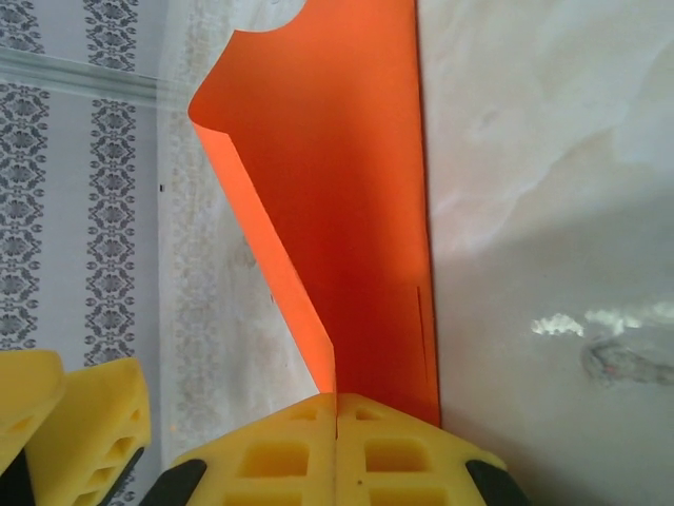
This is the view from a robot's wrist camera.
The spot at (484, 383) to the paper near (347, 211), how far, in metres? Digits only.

0.048

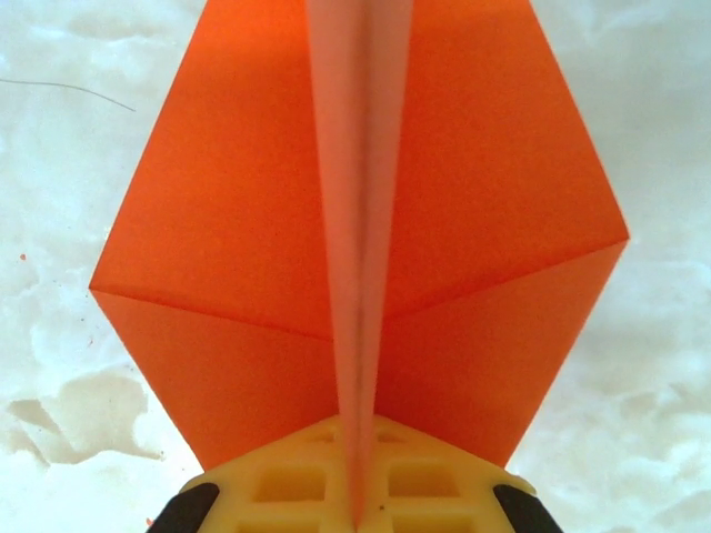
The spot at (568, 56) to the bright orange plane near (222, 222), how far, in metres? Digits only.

0.091

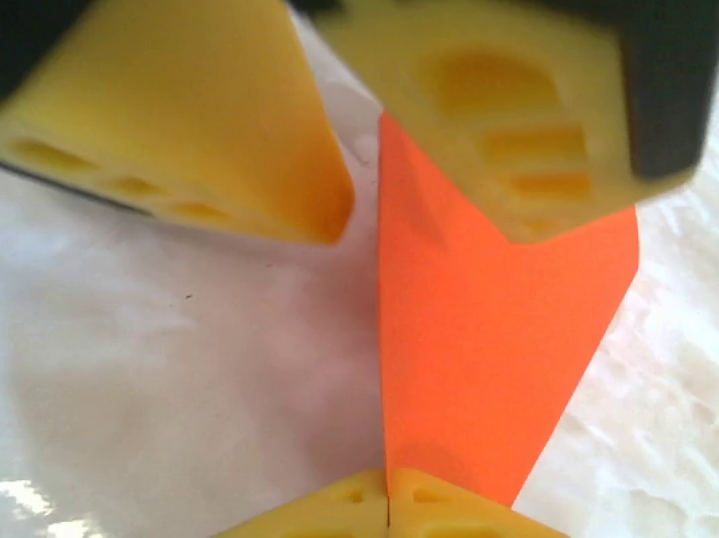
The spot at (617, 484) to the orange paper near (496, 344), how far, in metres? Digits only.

0.052

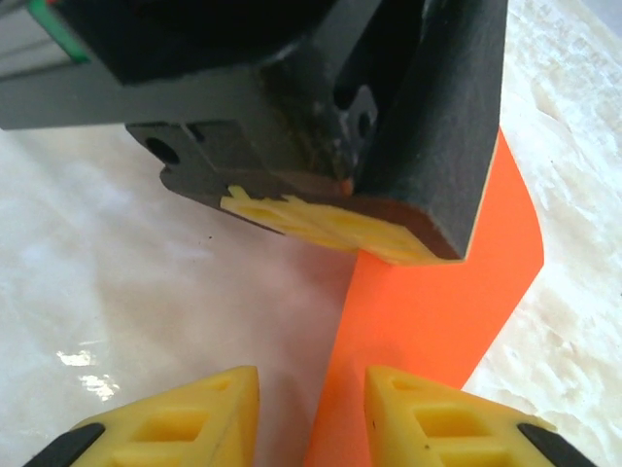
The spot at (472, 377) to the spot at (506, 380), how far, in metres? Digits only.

0.019

